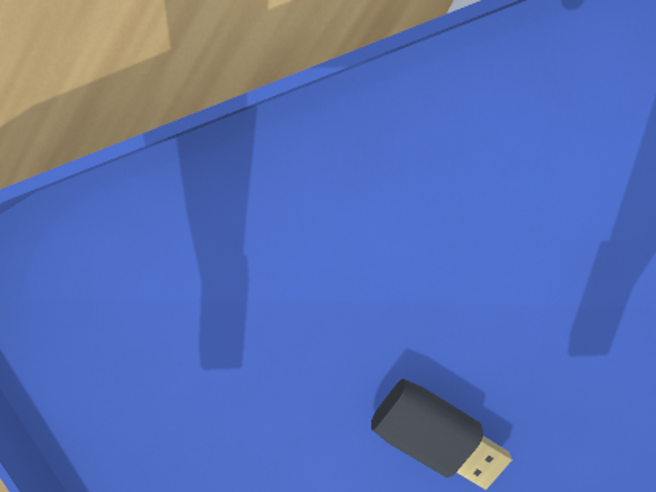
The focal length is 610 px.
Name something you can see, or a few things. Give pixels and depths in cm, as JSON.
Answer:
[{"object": "USB stick", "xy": [438, 434], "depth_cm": 15.6}, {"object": "tray", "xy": [549, 279], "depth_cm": 15.5}]

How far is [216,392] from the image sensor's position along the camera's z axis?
0.551 feet

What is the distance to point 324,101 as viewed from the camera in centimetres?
14.8

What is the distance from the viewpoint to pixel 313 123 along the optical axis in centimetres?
15.0

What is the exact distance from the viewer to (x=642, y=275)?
0.153 meters

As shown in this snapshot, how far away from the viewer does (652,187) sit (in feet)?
0.485

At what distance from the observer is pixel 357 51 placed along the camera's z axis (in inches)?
5.17
